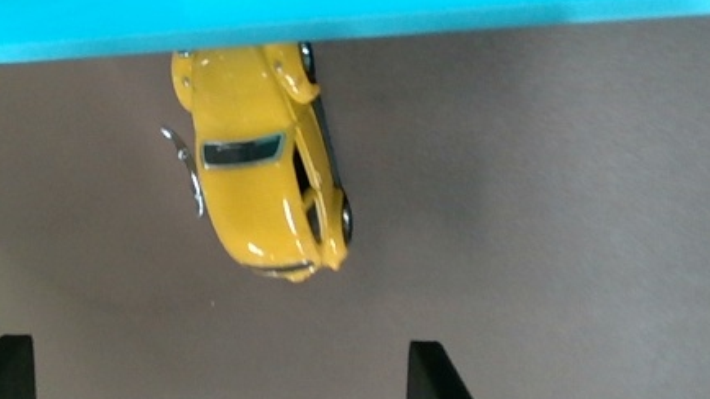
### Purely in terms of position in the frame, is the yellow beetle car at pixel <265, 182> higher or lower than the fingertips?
higher

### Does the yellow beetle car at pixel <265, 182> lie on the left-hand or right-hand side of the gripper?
right

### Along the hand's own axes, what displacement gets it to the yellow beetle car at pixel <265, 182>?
right 0.5 in, up 1.7 in, forward 2.0 in

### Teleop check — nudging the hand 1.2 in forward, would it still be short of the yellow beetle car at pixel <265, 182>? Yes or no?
yes

